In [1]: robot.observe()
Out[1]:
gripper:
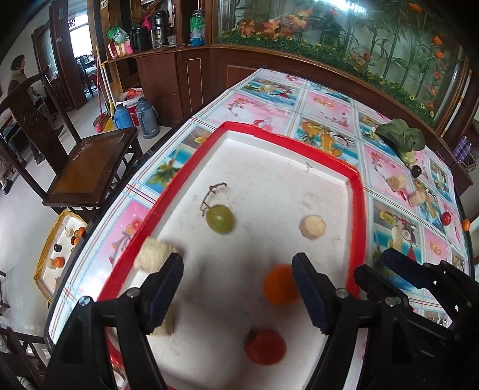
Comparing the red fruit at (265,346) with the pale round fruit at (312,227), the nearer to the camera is the red fruit.
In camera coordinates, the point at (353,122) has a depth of 33.9 cm.
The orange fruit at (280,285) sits 12.7 cm from the camera.
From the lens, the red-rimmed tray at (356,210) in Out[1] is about 18.4 cm away.
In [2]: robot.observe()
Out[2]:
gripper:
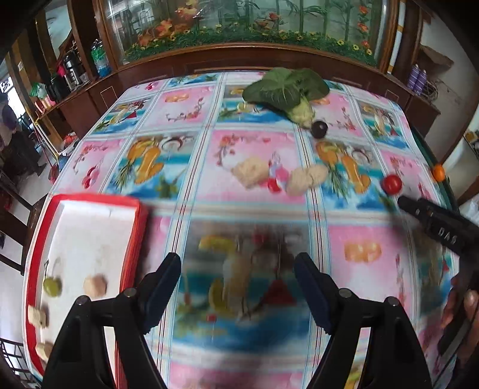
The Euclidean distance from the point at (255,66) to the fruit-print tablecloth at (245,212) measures 104.9 cm.
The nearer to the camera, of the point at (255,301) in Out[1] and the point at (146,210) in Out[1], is the point at (255,301) in Out[1].
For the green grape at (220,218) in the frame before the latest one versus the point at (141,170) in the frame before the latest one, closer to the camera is the green grape at (220,218) in the frame before the latest one.
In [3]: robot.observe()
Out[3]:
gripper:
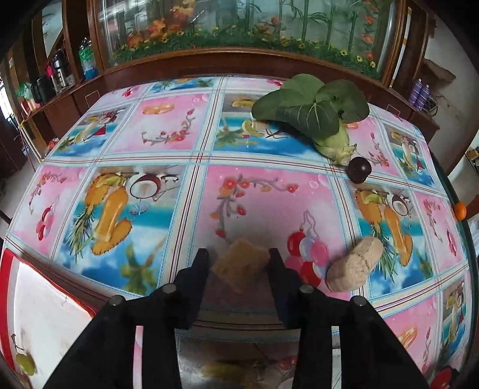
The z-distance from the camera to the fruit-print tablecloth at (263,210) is 14.9 cm.
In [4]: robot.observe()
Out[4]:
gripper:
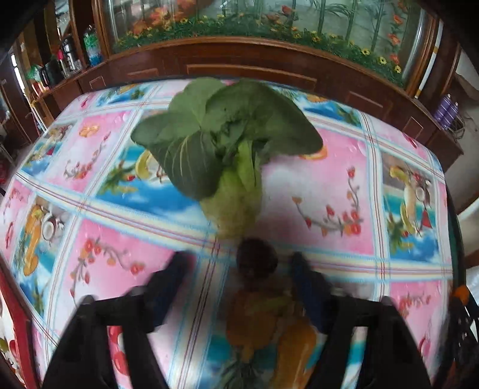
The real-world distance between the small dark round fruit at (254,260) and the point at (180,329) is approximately 6.8 cm.
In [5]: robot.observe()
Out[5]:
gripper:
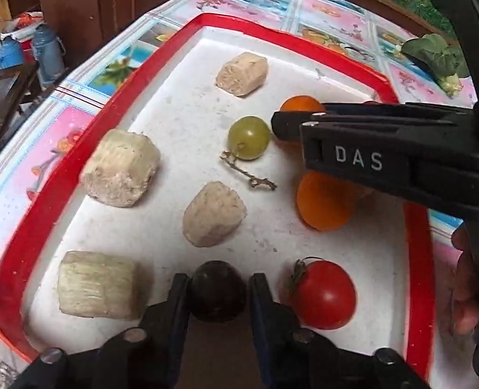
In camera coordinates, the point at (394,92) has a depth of 22.5 cm.
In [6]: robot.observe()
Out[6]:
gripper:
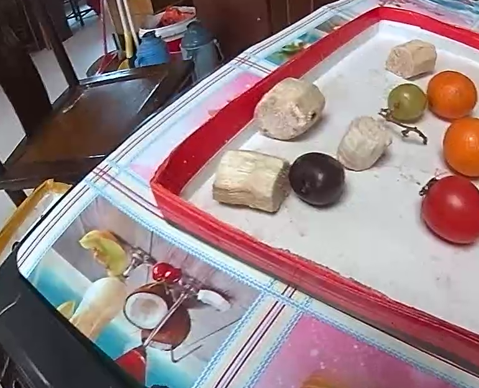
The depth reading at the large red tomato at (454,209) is 15.0 cm.
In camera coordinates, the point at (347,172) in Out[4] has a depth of 15.5 cm.
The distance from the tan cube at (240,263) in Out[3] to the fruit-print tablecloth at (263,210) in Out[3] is 5.9 cm.
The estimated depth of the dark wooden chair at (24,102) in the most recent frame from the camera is 82.9 cm.
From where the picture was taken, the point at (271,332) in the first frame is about 11.3 cm away.
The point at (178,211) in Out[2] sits 19.3 cm from the camera.
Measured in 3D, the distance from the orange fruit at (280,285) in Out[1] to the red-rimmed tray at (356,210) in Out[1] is 13.3 cm.
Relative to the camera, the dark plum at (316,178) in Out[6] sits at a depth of 18.1 cm.
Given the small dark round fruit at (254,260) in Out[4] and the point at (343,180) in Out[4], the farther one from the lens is the point at (343,180) in Out[4].
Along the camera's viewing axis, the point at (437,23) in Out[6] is 30.1 cm out.
